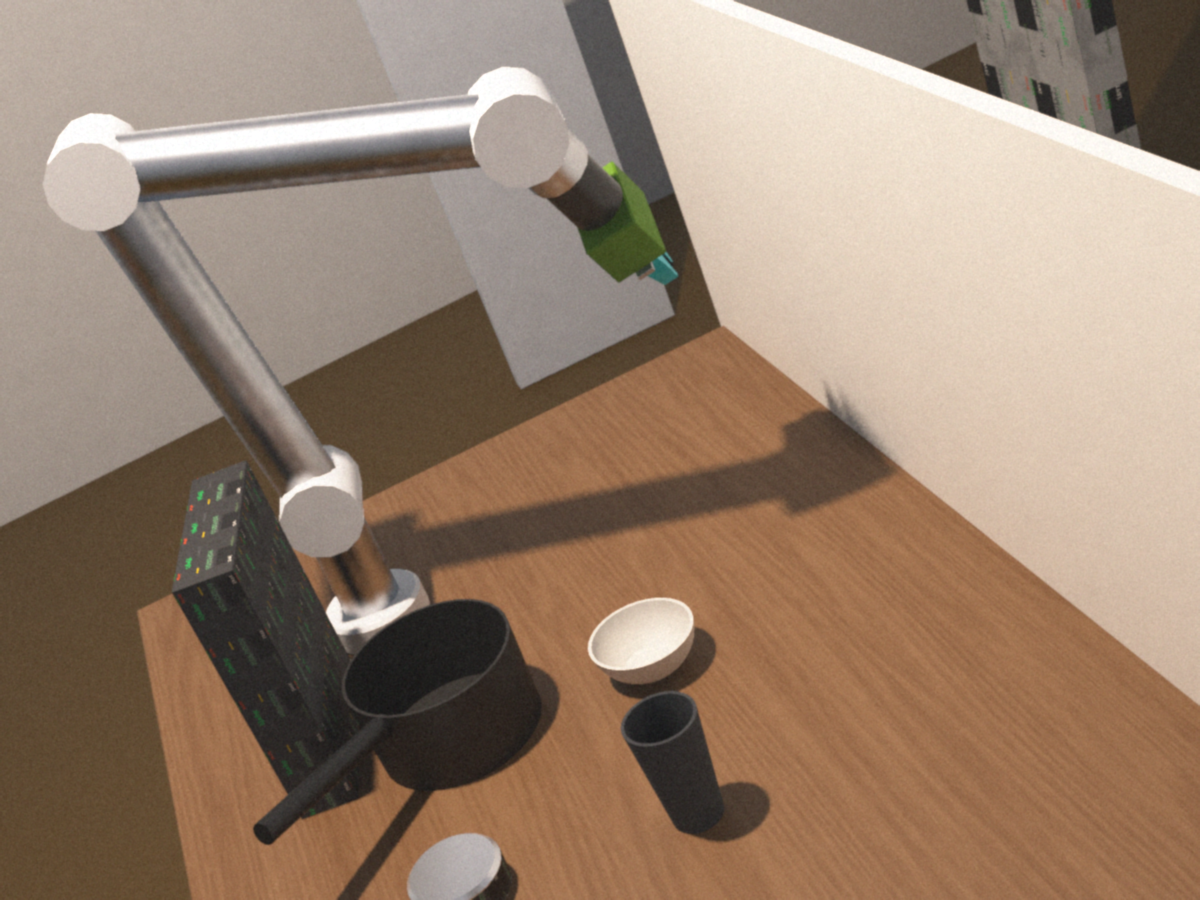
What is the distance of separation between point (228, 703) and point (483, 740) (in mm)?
398

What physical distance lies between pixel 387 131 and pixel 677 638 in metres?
0.551

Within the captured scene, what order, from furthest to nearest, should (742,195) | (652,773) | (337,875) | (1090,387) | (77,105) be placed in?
(77,105)
(742,195)
(337,875)
(652,773)
(1090,387)

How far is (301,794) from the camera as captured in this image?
4.752 feet

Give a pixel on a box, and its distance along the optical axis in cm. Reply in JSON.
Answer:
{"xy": [264, 629], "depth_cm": 150.8}

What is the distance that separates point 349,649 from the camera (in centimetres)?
181.8

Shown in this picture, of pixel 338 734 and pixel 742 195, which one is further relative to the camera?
pixel 742 195

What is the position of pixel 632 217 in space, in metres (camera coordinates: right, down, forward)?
(0.031, -0.219, 1.597)

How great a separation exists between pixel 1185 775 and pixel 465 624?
27.60 inches

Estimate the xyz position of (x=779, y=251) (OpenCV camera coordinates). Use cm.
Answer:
(19.3, -21.4, 182.4)

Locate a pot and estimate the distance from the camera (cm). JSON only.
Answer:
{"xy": [418, 680], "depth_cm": 170.0}

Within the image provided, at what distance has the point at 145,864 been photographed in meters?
2.717

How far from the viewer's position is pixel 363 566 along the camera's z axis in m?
1.790

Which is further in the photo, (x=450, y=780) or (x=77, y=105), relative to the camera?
(x=77, y=105)

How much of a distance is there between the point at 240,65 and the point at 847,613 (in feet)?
8.871

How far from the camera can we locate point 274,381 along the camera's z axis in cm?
170.3

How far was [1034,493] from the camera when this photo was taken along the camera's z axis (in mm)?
1463

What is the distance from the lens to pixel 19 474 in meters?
4.006

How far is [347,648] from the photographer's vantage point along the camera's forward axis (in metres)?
1.819
